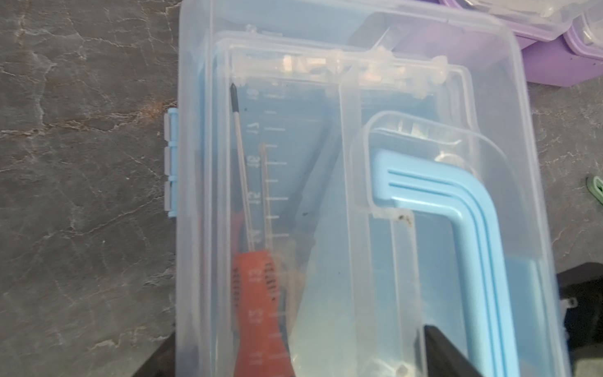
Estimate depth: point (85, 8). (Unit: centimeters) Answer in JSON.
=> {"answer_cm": 18.2}
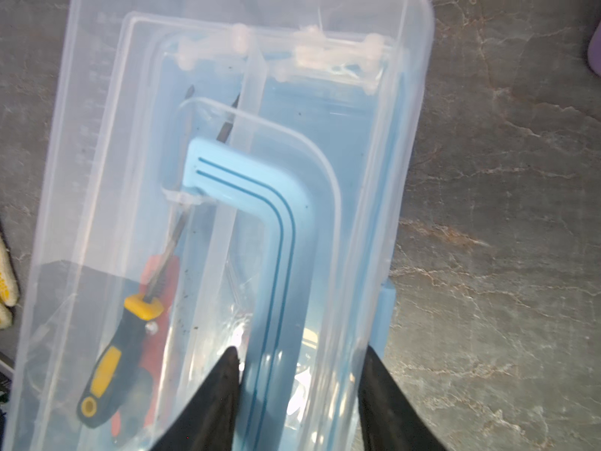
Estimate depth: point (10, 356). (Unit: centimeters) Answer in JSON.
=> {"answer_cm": 27.0}
